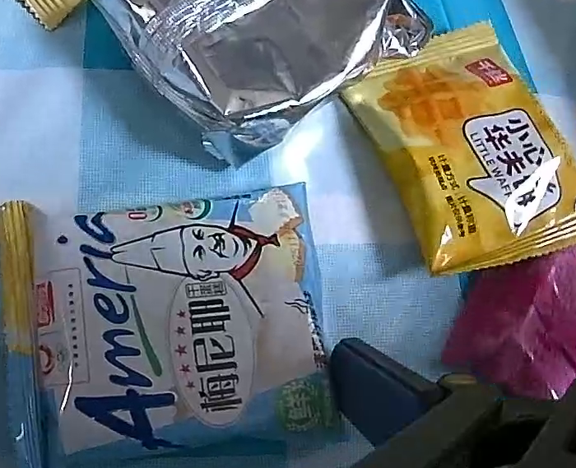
camera distance: the spot at pixel (336, 174) less than the cartoon chef at pixel (207, 250)? True or false?
=> false
Is the spot at pixel (28, 399) less than 22 centimetres away from where the picture was taken? True or false?
=> true
Estimate how far the cartoon chef at pixel (207, 250) lies from the crinkled silver foil pouch at pixel (259, 37) in the physical scene.
=> 6.0 centimetres
